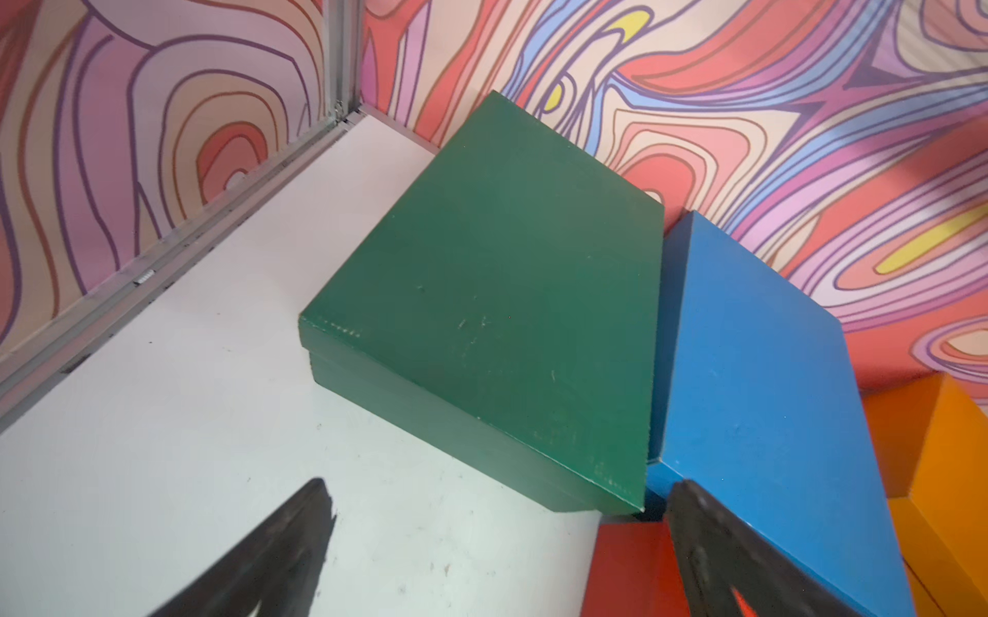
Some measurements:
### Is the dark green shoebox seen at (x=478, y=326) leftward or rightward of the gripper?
left

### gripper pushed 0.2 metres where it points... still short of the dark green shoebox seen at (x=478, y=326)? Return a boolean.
false

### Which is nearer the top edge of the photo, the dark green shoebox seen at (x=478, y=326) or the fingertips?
the dark green shoebox seen at (x=478, y=326)

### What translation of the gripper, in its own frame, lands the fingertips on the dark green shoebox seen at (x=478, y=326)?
left by 0.012 metres, then down by 0.038 metres, then forward by 0.152 metres

